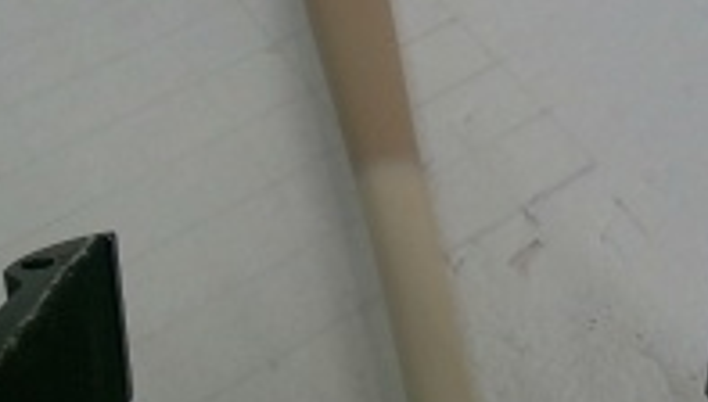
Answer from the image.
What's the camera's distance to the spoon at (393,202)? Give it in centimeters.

Approx. 19 centimeters.

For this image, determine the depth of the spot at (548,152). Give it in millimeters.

Approx. 198 millimeters.

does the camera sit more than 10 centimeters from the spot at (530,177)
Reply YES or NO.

YES.

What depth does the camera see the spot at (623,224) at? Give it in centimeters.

Approx. 19 centimeters.

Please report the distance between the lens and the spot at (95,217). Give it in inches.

Approx. 7 inches.

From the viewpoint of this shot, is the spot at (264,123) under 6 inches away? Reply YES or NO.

NO.

